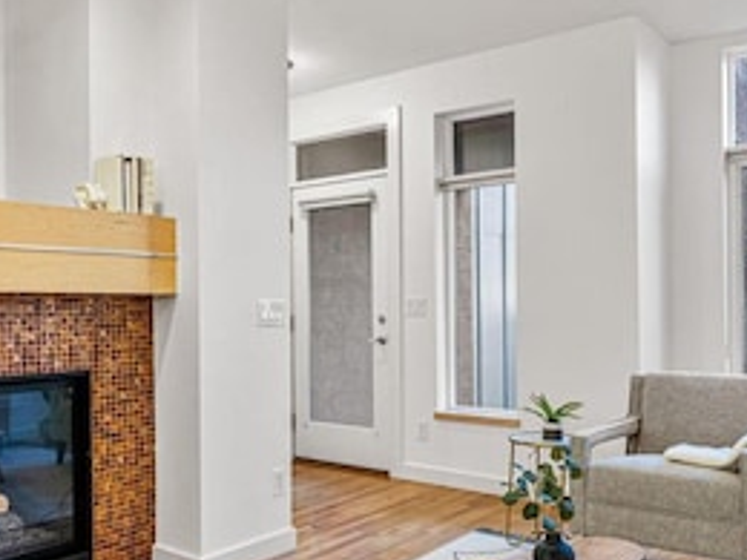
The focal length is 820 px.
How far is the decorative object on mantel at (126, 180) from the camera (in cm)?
332.2
